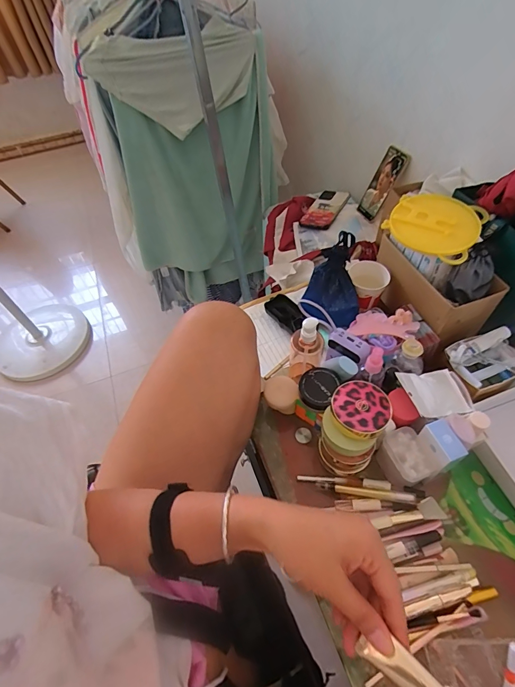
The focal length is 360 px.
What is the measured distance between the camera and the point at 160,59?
0.751 meters

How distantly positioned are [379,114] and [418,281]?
545 mm

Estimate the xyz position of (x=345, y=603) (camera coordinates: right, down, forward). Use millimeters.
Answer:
(67, 197, 270)

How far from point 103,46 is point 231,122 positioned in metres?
0.307

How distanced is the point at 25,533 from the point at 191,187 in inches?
38.21

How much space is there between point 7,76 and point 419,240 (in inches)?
77.49

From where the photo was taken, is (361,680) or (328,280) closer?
(361,680)

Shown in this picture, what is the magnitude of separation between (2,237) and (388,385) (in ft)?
7.131

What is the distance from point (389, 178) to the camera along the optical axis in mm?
813

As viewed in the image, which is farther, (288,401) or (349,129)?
(349,129)

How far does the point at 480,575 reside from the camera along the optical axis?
1.452 feet

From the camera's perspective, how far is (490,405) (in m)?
0.552

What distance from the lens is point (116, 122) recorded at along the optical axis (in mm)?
843

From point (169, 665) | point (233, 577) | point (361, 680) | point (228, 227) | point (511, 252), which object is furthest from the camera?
point (228, 227)

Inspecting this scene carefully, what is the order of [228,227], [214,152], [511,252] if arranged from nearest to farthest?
[511,252] → [214,152] → [228,227]

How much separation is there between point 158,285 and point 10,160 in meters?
1.595

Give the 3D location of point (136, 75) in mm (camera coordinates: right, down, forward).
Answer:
(-258, -571, 760)

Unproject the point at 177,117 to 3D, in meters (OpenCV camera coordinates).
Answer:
(-0.186, -0.523, 0.827)

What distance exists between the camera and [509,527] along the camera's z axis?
47.1 centimetres

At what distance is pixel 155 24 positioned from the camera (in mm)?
765

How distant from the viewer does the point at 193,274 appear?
121.4 centimetres

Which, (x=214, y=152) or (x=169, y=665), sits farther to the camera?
(x=214, y=152)

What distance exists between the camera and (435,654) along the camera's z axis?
1.258ft
